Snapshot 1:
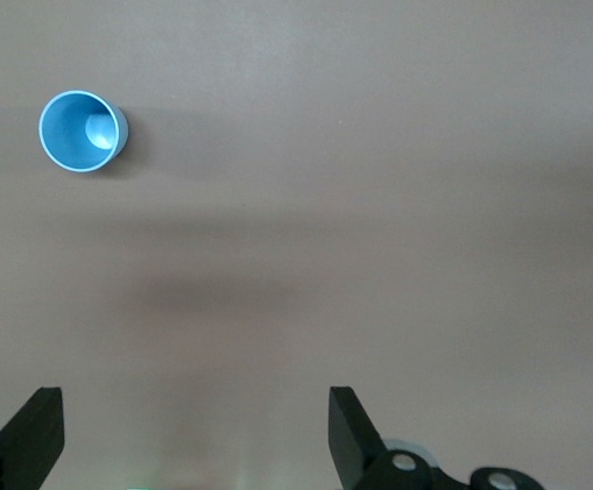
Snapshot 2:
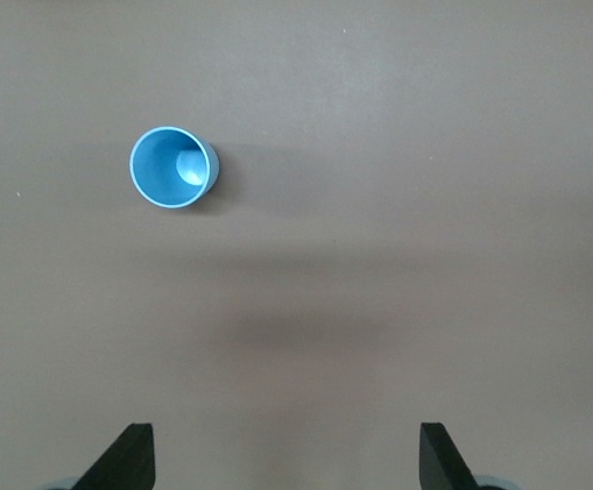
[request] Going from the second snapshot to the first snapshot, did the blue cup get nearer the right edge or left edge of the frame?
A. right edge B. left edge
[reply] B. left edge
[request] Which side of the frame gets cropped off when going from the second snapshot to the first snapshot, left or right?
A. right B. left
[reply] B. left
